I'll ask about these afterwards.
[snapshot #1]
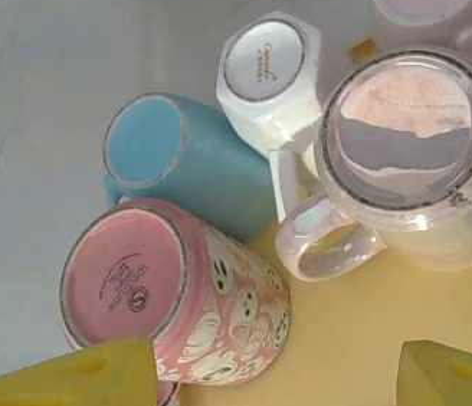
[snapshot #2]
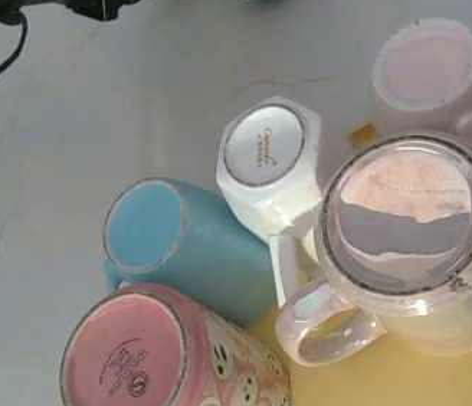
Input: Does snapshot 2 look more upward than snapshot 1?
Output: yes
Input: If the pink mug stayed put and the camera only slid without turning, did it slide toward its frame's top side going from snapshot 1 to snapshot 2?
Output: yes
